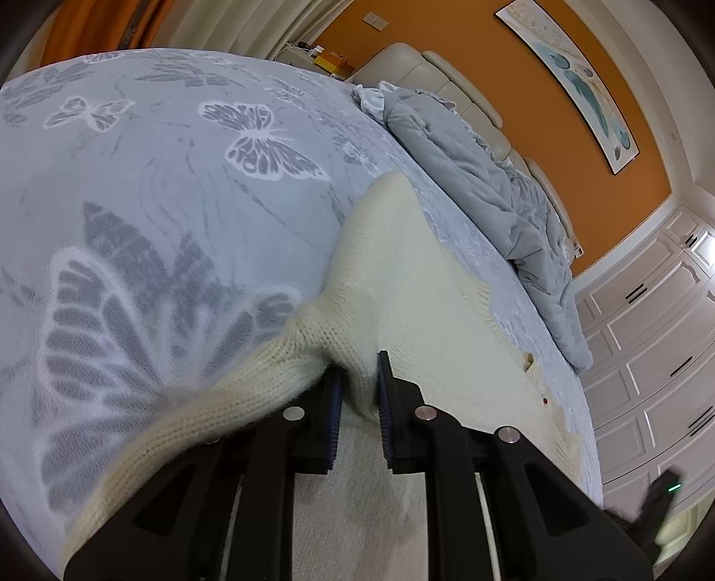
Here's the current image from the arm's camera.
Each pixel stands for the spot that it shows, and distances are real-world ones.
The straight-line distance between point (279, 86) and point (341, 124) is 5 inches.
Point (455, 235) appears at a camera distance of 18 inches.
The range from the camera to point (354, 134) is 16 inches.
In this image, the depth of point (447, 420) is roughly 3 inches.
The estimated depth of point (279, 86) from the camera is 13 inches.
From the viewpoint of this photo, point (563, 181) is 56 inches away.
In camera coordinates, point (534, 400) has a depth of 10 inches.
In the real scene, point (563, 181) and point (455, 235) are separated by 69 inches, point to point.
